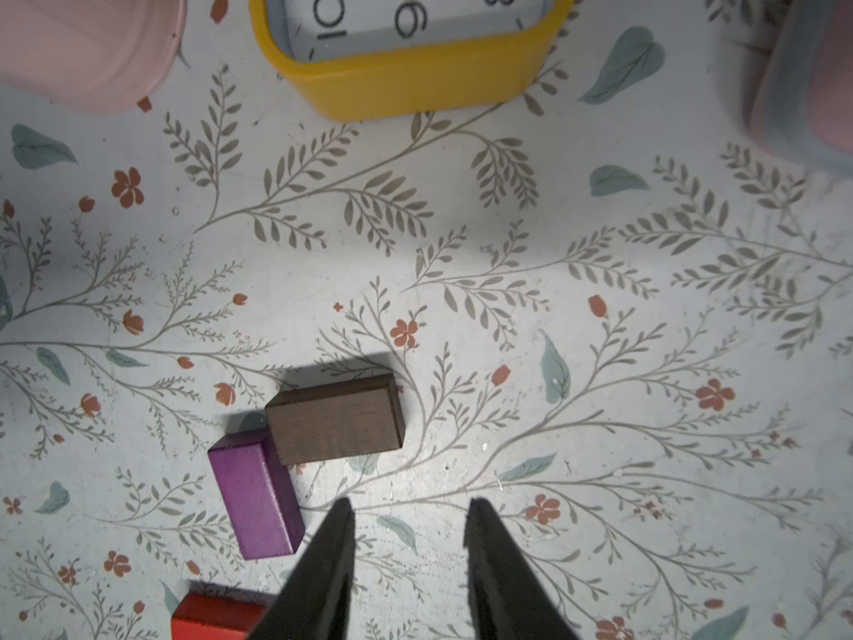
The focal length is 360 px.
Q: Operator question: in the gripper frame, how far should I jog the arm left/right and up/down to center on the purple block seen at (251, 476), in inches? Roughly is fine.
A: left 3, then down 2
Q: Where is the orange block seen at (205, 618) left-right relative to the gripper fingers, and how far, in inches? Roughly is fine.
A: left 5
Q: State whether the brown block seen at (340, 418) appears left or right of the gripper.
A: left
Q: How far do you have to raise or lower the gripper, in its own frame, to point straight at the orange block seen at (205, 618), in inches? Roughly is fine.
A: down 5
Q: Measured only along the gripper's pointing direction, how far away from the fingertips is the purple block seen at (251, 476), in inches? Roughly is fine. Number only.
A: 2
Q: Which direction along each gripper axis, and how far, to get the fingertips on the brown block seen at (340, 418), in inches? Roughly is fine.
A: left 1, then down 1, then forward 2
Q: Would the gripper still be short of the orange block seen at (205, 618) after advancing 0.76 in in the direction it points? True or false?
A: True
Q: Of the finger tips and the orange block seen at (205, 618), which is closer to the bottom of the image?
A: The orange block seen at (205, 618)
